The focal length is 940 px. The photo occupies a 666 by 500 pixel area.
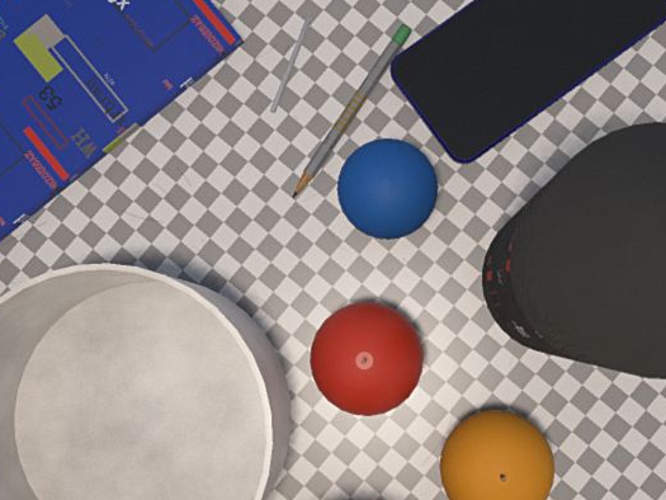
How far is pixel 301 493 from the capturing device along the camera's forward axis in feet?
1.800

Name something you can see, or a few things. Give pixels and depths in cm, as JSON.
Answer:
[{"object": "ball", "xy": [387, 188], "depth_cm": 50.1}, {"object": "pencil", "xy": [353, 107], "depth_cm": 55.5}]

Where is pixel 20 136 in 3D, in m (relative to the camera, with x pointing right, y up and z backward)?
(-0.184, 0.067, -0.568)

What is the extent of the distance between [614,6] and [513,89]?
77 mm

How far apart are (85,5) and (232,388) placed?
24.4 cm

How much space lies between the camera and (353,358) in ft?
1.622

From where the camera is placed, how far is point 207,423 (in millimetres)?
552

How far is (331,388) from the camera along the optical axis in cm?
50.3

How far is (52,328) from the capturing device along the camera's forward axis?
0.564 meters

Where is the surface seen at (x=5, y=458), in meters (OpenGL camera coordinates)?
(-0.184, -0.118, -0.543)

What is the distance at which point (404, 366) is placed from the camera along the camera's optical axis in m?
0.498

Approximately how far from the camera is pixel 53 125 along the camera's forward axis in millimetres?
567

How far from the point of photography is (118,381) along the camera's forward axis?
1.831ft
